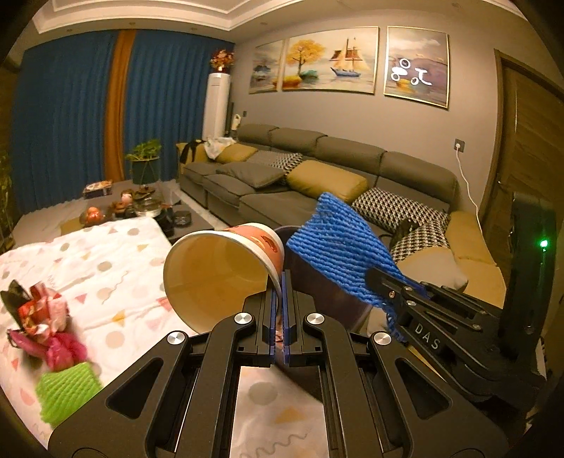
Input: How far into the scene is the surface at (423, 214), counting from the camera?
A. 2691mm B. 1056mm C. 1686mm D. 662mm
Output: B.
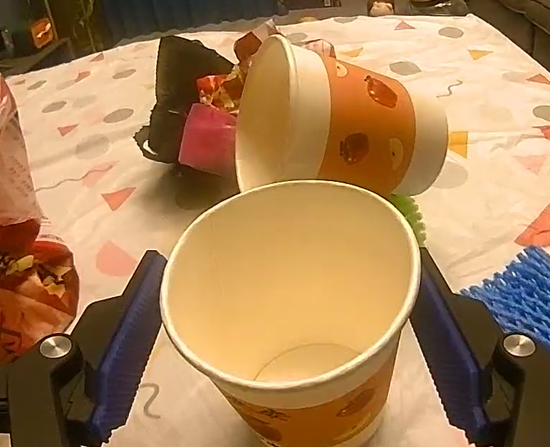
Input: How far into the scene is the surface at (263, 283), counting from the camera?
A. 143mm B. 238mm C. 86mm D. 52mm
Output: A.
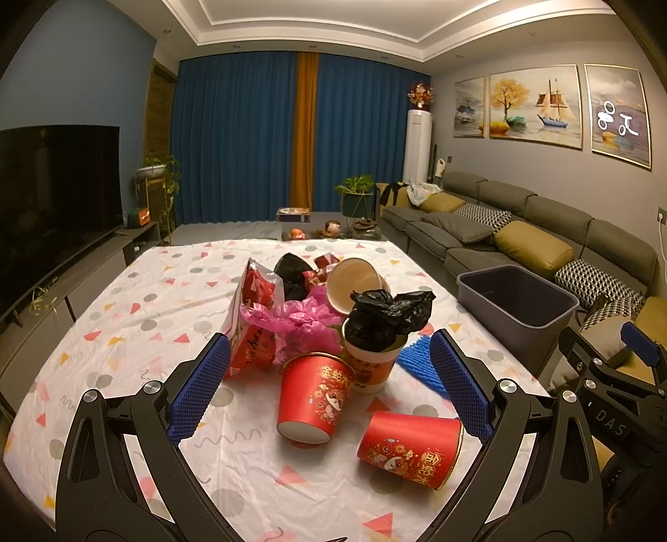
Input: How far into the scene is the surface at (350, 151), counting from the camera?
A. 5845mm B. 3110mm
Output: B.
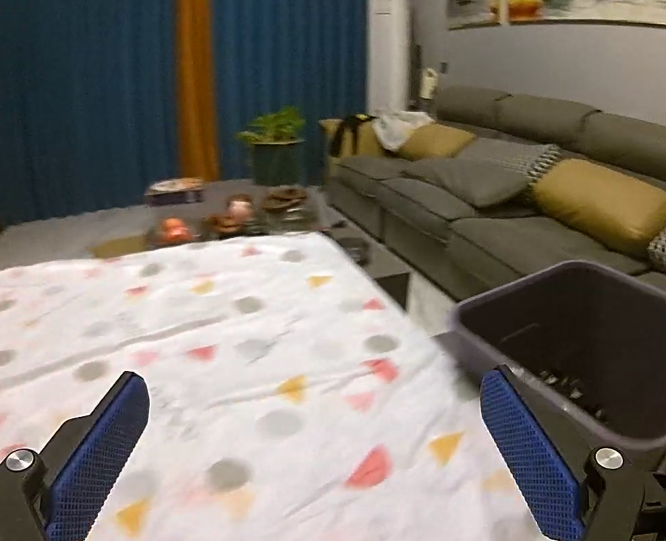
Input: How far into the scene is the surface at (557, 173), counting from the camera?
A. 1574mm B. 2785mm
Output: A.
